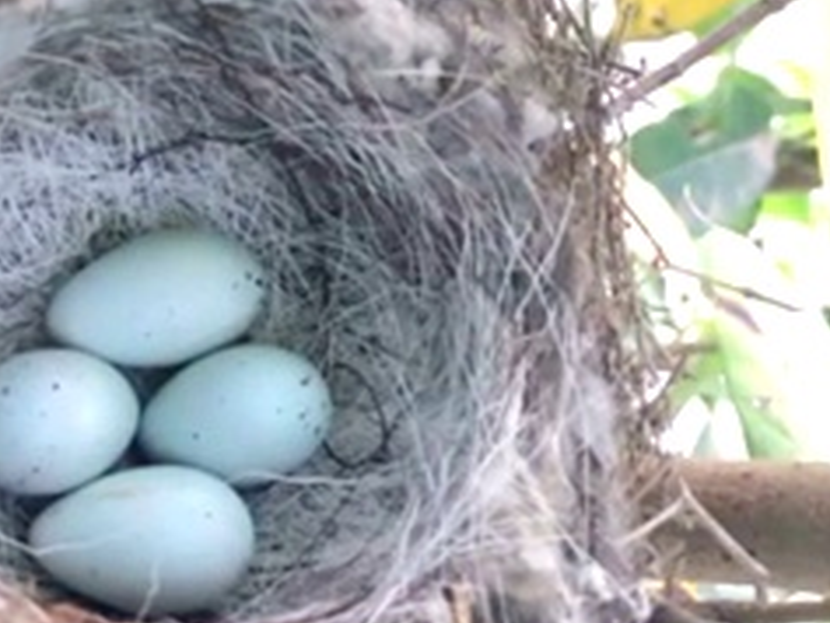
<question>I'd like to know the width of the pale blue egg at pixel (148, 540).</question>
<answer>0.012m</answer>
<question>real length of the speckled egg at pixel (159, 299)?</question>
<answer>0.019m</answer>
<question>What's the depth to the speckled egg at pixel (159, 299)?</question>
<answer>0.379m</answer>
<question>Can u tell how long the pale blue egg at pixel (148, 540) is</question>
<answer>0.018m</answer>
